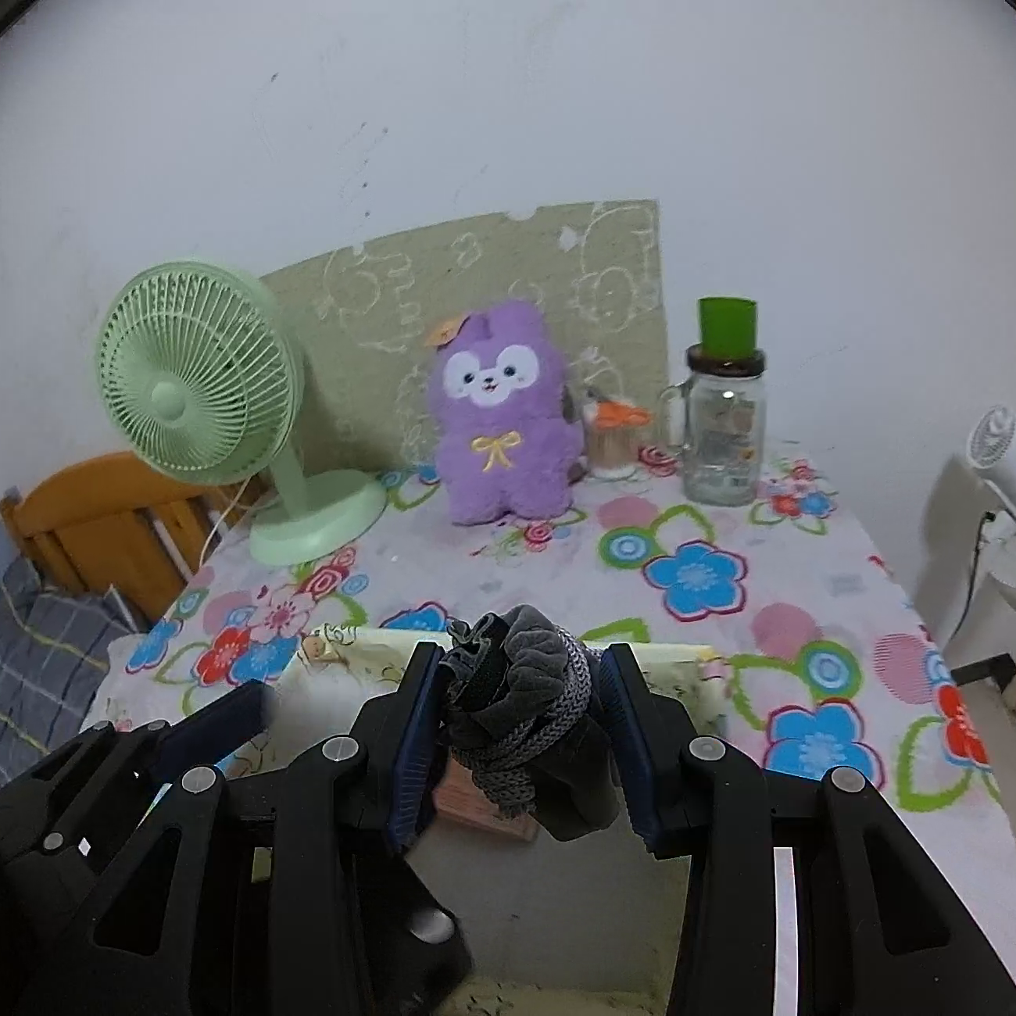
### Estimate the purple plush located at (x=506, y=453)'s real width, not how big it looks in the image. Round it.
Looks like 12 centimetres.

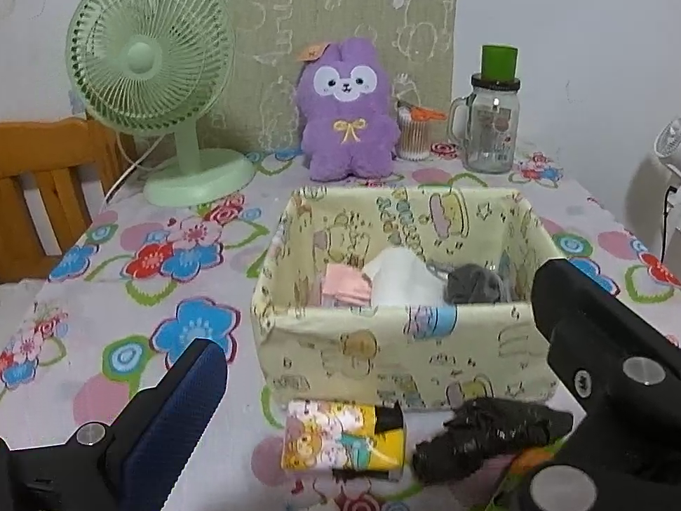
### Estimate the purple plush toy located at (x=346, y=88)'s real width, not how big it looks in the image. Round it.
Looks like 12 centimetres.

